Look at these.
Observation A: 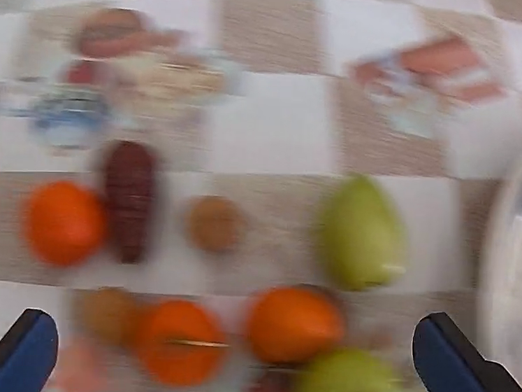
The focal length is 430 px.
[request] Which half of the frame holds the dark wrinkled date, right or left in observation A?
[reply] left
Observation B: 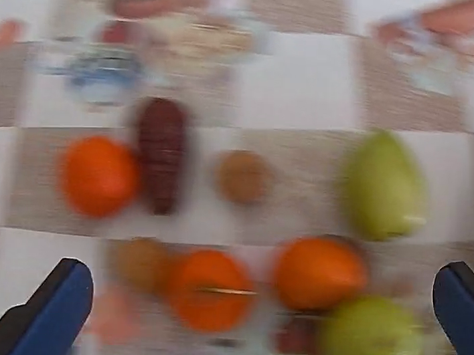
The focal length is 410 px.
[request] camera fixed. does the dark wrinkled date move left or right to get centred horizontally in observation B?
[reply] right
